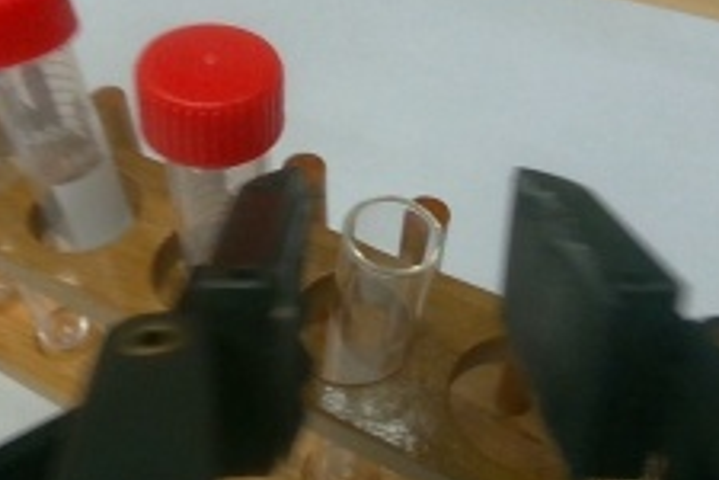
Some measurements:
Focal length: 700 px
If I flick the red cap at (209,68) sideways toward whichever left-or-right border of the image is farthest, does it go right or left? -> right
If the red cap at (209,68) were pushed a little toward the left edge of the frame, would it get farther from the centre? -> yes
